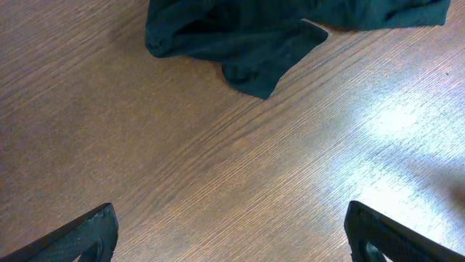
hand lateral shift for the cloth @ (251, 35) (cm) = 2.0 right
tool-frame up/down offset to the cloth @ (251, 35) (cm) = 5.2 up
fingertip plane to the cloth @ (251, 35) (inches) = 8.7
